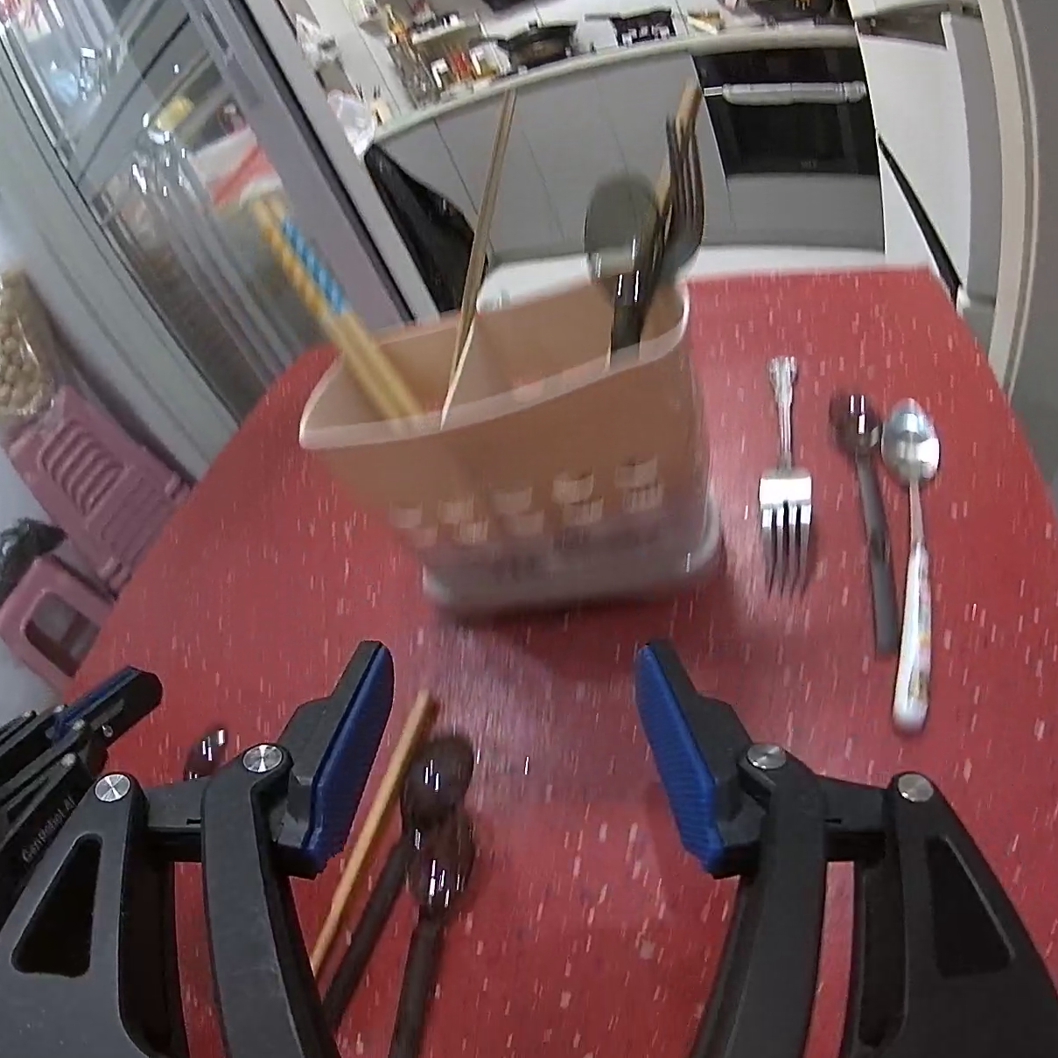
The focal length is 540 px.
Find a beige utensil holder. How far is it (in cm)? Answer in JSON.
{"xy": [557, 483], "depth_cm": 19.6}
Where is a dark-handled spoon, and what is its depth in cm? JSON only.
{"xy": [854, 420], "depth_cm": 25.5}
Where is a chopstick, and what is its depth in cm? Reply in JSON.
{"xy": [421, 716], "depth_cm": 24.5}
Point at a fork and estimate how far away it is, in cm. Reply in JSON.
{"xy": [786, 491], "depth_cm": 23.4}
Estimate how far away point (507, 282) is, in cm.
198.8
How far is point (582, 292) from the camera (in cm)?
20.8
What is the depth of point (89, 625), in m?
1.19
